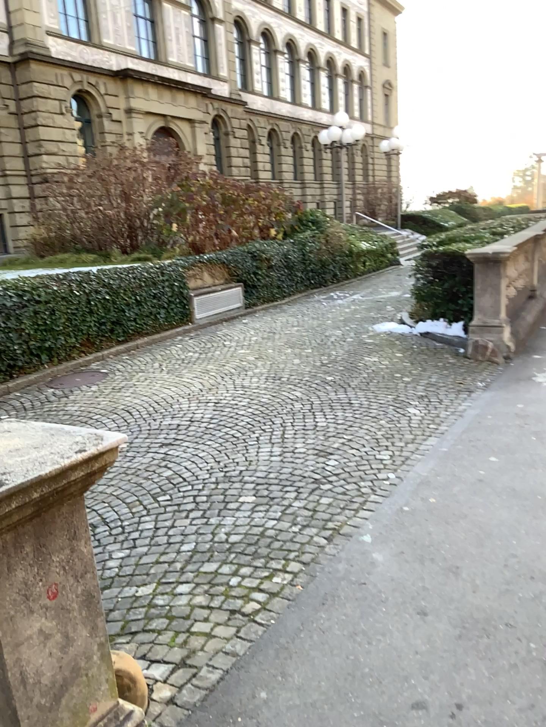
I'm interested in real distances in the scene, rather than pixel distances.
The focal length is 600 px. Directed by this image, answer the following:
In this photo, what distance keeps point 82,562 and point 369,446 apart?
322 cm

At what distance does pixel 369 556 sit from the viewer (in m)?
3.03

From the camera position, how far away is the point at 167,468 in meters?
4.64

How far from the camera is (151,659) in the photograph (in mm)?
2350

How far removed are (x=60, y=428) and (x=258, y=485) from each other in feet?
8.39

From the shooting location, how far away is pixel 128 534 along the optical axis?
3590mm

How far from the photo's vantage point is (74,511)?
1.68 meters

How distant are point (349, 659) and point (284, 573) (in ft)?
2.24

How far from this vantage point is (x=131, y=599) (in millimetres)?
2820

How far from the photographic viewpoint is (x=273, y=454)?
4676mm

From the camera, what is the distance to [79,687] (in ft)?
5.66

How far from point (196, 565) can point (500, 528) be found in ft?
5.38

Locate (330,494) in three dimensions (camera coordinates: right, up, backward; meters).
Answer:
(0.37, -0.89, -3.85)

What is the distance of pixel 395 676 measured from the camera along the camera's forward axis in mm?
2207

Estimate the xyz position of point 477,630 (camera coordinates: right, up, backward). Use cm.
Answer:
(84, -112, -244)

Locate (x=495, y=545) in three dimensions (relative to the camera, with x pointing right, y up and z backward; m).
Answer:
(1.14, -0.97, -3.07)

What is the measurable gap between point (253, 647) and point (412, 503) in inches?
61.1
